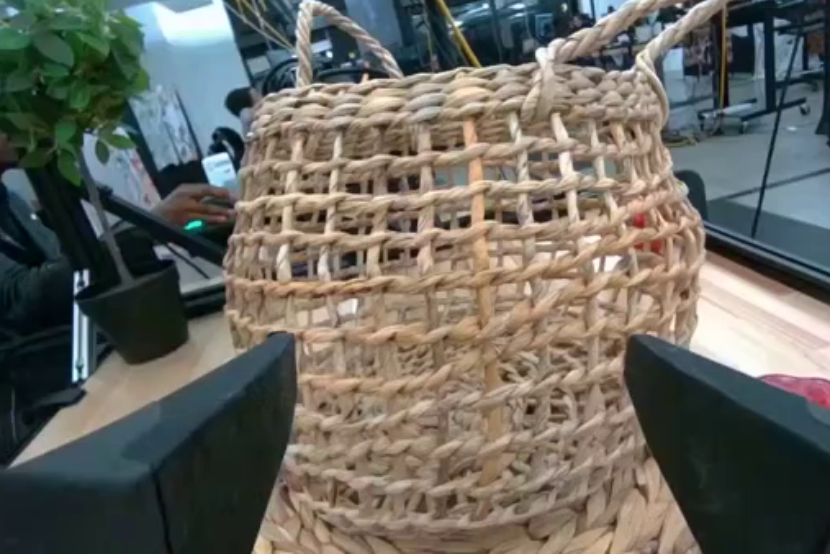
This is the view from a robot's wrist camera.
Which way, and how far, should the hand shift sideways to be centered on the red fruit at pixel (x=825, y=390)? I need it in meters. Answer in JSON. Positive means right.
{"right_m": 0.189}
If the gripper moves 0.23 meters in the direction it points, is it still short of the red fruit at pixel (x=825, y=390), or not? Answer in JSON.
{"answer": false}
